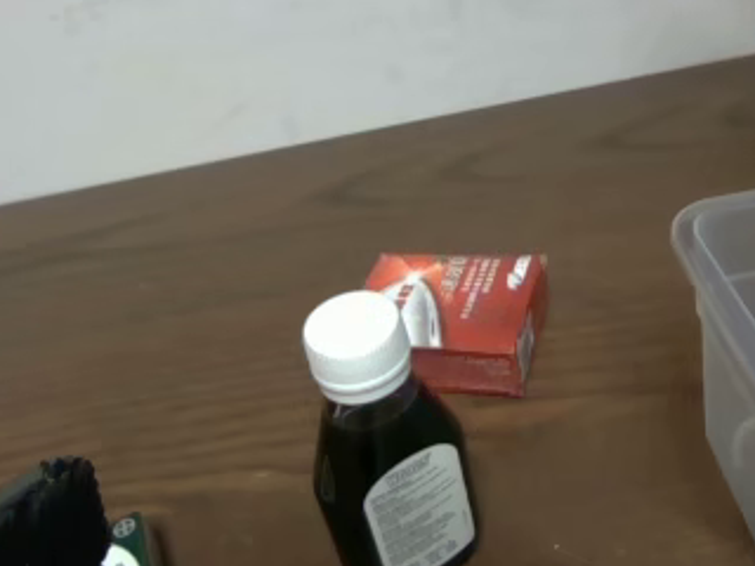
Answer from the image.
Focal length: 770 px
How far is the white cap at (355, 328) from my fingertips, in inches? Return JSON. -> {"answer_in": 5.1}
Left of the end effector or right of it, where's the red box at (470, 298)? Return JSON. -> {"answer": "right"}
Distance the end effector must still advance to draw level with the red box at (470, 298), in inches? Return JSON. -> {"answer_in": 9.0}
